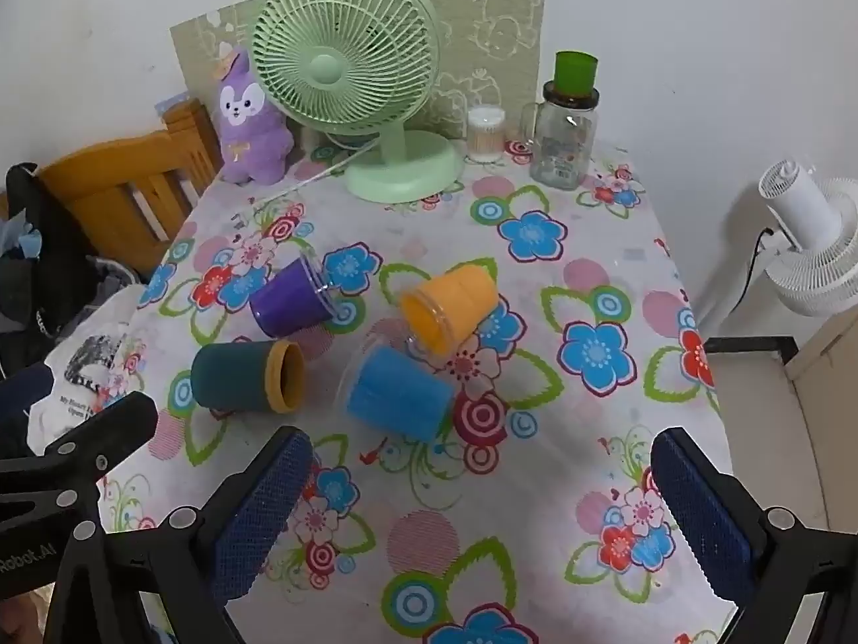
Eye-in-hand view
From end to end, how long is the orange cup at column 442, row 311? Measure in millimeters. 92 millimeters
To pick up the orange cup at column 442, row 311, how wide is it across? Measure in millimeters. 59 millimeters
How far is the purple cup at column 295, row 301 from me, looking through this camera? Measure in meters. 0.360 meters
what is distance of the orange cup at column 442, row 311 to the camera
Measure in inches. 13.2 inches
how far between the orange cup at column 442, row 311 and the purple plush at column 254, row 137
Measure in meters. 0.434 meters
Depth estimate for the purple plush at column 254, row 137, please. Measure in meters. 0.499 meters
